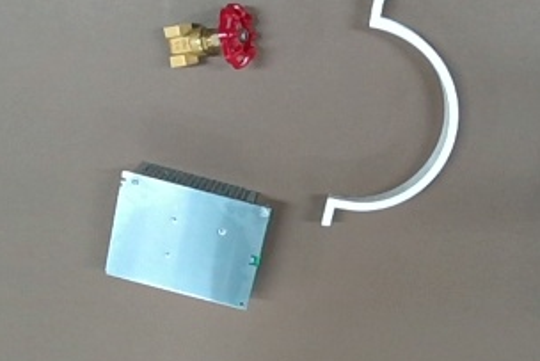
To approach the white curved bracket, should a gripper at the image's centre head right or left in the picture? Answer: Right
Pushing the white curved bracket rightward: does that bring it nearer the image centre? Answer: No
